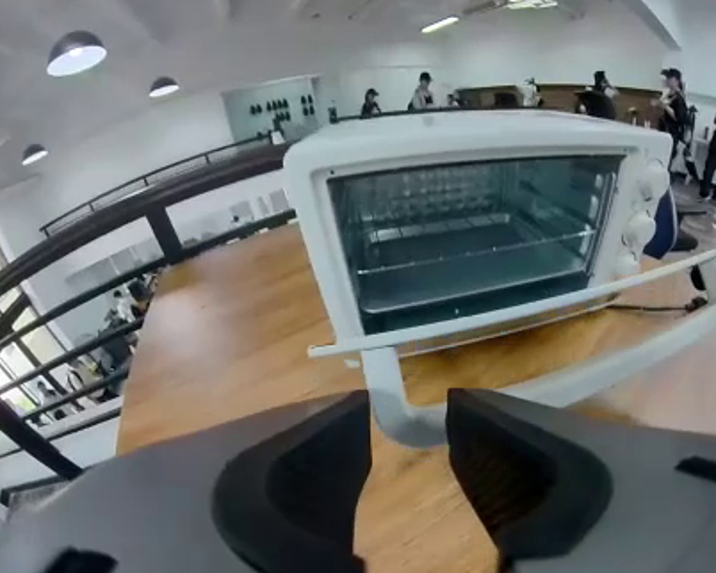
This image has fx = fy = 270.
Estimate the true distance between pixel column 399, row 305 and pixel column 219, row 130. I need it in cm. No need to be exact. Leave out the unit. 668
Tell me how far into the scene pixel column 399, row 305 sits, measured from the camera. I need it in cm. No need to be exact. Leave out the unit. 30
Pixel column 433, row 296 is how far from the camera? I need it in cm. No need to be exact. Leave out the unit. 30
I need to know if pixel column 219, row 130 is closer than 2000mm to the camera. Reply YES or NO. NO
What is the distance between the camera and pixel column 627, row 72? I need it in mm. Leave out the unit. 2311
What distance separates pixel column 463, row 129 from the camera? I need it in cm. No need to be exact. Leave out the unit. 18
